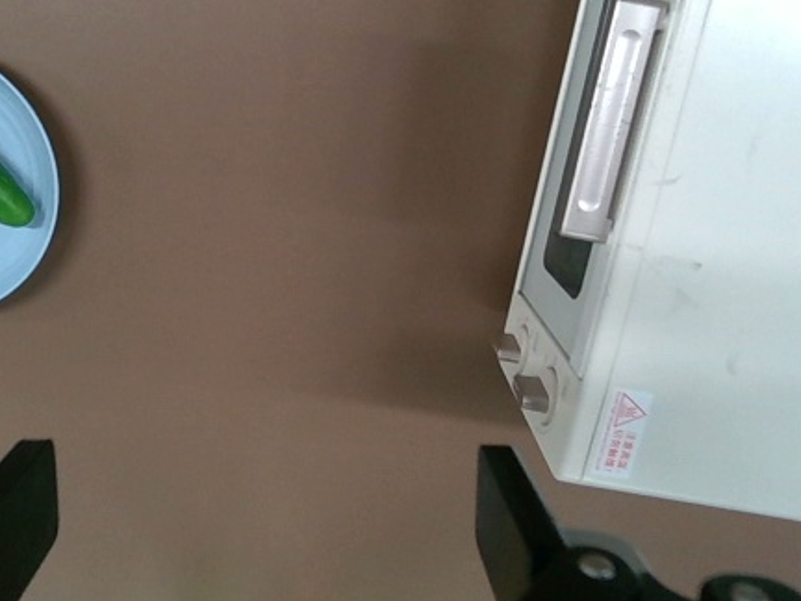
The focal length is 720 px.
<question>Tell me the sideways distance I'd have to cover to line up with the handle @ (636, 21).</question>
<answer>right by 172 millimeters</answer>
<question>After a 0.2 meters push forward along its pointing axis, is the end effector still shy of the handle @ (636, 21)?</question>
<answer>yes</answer>
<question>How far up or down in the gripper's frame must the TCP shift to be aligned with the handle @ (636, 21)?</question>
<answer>up by 118 millimeters</answer>
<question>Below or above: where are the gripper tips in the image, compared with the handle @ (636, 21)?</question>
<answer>below</answer>
